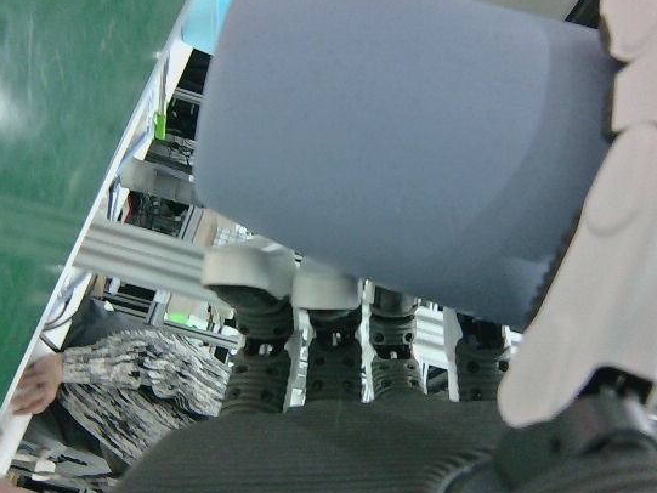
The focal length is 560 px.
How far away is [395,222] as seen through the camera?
109 millimetres

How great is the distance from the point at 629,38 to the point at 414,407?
73 millimetres

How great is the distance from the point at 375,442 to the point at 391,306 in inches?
3.98

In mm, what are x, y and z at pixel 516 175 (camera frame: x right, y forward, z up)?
(34, 101, 13)

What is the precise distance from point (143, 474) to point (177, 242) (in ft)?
1.928

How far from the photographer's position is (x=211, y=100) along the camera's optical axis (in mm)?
116

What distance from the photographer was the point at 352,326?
18.5 cm

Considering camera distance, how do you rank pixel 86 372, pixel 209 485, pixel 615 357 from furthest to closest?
pixel 86 372
pixel 209 485
pixel 615 357

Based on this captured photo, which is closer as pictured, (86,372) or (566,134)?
(566,134)

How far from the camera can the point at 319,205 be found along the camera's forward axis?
0.369 feet

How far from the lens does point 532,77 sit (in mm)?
102

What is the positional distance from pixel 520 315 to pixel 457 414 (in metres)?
0.028

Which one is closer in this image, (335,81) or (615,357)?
(615,357)

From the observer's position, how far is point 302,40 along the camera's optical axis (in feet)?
0.356

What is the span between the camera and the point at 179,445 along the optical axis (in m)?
0.103

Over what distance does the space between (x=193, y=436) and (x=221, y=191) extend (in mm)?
51

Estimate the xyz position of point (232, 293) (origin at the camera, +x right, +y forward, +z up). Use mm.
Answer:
(-28, 166, -14)

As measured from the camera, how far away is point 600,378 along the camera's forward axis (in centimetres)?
6.9

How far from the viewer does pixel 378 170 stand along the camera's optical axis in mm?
105

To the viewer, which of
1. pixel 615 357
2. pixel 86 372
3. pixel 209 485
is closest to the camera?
pixel 615 357

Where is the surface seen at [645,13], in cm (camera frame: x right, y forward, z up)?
(4.5, 7.8, 3.3)

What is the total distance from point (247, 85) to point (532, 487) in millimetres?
86

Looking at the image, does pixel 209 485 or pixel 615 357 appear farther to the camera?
pixel 209 485
